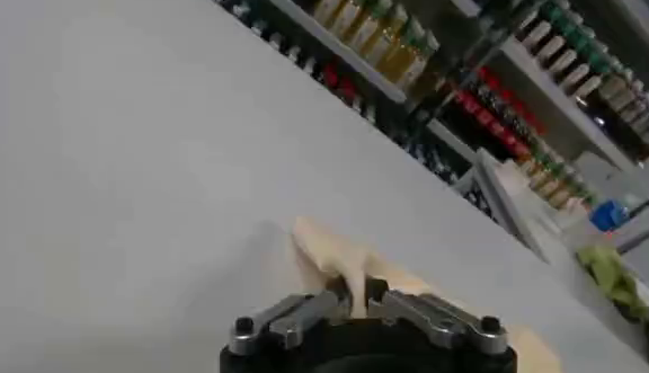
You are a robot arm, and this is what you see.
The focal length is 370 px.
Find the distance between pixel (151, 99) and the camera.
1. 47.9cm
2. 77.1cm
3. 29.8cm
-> 3
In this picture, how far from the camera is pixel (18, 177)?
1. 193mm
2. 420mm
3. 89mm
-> 1
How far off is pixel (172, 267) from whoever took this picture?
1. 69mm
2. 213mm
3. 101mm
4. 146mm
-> 2
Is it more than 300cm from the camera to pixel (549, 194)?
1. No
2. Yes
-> 1
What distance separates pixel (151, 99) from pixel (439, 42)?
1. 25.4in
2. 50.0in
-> 2
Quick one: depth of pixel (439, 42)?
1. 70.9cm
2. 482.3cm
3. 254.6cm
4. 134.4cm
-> 4
